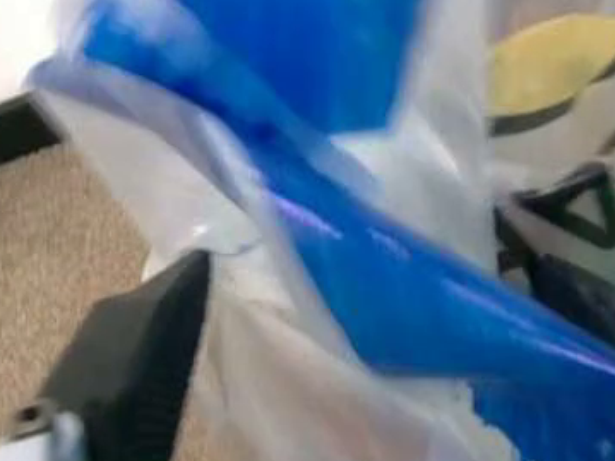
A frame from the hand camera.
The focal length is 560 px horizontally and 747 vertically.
What's the range from the camera to the point at (74, 191)?
=> Around 54.9 centimetres.
Where along the depth axis is the point at (38, 216), counting from the camera?
=> Around 53.9 centimetres.
If you stretched a string from the point at (69, 252) straight to the point at (84, 220), how long would it be?
=> Around 2.8 centimetres.
The point at (69, 252) — depth?
=> Around 51.4 centimetres.
How far back from the lens is the point at (43, 311)?
=> Around 48.7 centimetres.
Find the real distance, not the image one, between the point at (74, 191) and the point at (57, 336).
=> Around 12.4 centimetres.
Estimate the camera's range to the point at (84, 227).
=> Around 52.7 centimetres.
distance camera the point at (57, 336)
=> Around 47.2 centimetres.
